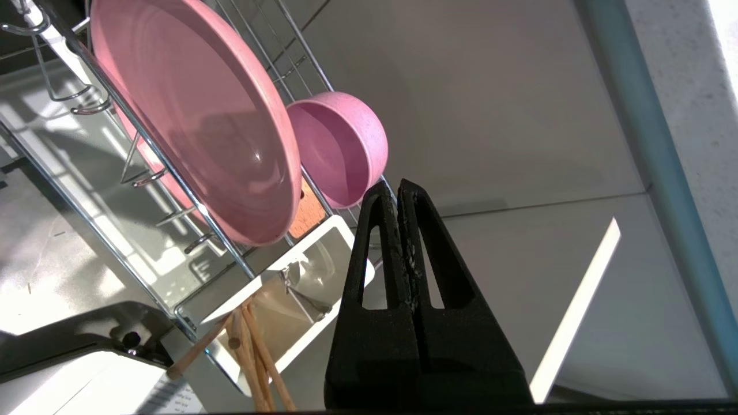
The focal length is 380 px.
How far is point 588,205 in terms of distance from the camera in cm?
34.2

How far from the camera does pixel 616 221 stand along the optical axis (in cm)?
33.1

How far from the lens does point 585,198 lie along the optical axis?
1.118 ft

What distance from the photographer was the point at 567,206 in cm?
35.8
